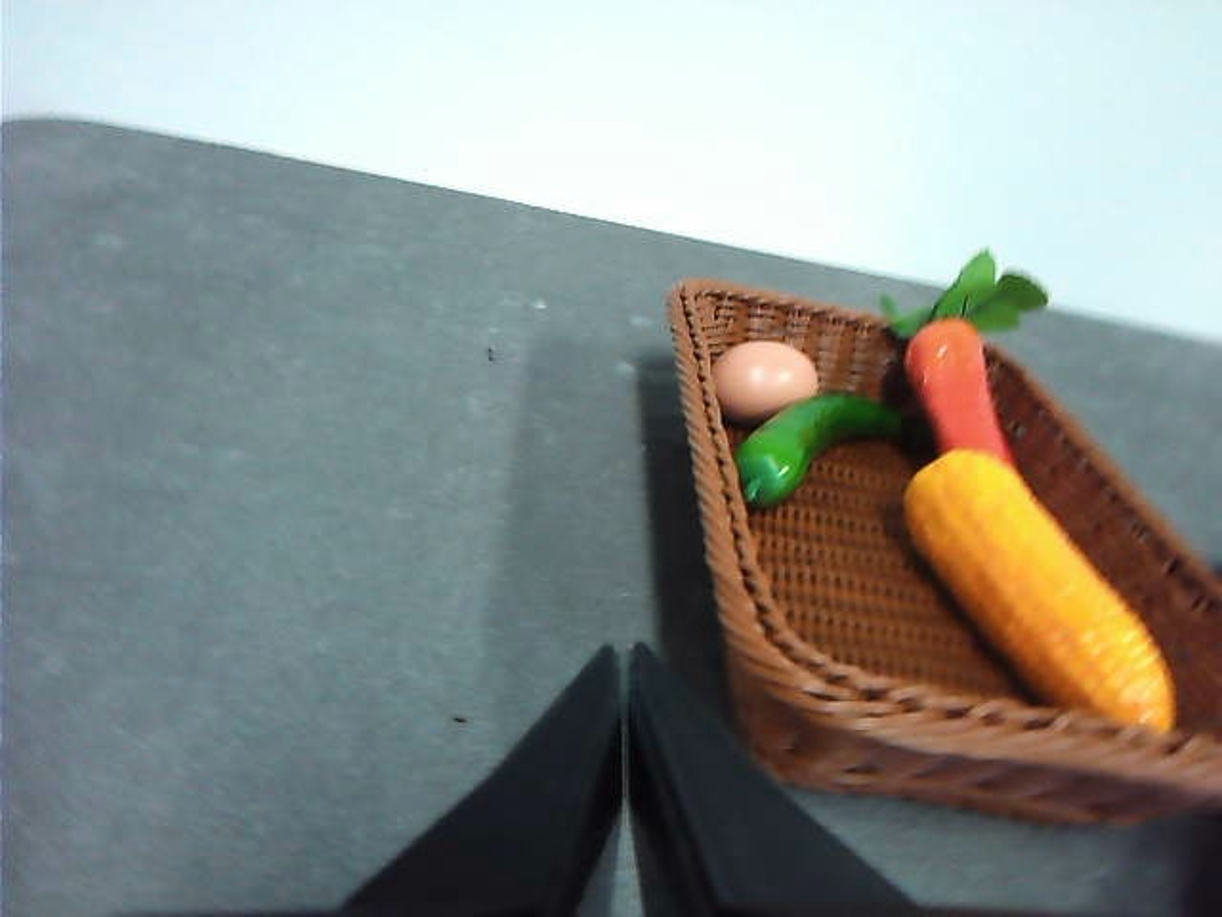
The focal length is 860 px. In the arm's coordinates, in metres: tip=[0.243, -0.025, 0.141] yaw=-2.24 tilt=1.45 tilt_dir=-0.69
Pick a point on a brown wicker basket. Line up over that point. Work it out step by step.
Brown wicker basket: pixel (821, 713)
Going straight down, the gripper lands: below the image
Gap right in the image: about 0.064 m
Gap up in the image: about 0.069 m
Image right, in the arm's axes = (cos(yaw), sin(yaw)) = (cos(-2.24), sin(-2.24)) = (-0.620, -0.784)
Image up, in the arm's axes = (-sin(yaw), cos(yaw)) = (0.784, -0.620)
Move = gap right * image right + gap up * image up = 0.064 * (-0.620, -0.784) + 0.069 * (0.784, -0.620) = (0.014, -0.093) m
Goal = tip + move = (0.243, -0.025) + (0.014, -0.093) = (0.257, -0.118) m
Length of the move = sqrt(0.014^2 + (-0.093)^2) = 0.094 m
Lined up already (within 0.02 m)? 0.094 >= 0.02, so no
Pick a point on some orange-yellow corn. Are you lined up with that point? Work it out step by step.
Orange-yellow corn: pixel (1035, 583)
Going straight down, the gripper lands: below the image
Gap right in the image: about 0.164 m
Gap up in the image: about 0.162 m
Image right, in the arm's axes = (cos(yaw), sin(yaw)) = (cos(-2.24), sin(-2.24)) = (-0.620, -0.784)
Image up, in the arm's axes = (-sin(yaw), cos(yaw)) = (0.784, -0.620)
Move = gap right * image right + gap up * image up = 0.164 * (-0.620, -0.784) + 0.162 * (0.784, -0.620) = (0.025, -0.229) m
Goal = tip + move = (0.243, -0.025) + (0.025, -0.229) = (0.268, -0.254) m
Length of the move = sqrt(0.025^2 + (-0.229)^2) = 0.230 m
Lined up (within 0.02 m)? 0.230 >= 0.02, so no
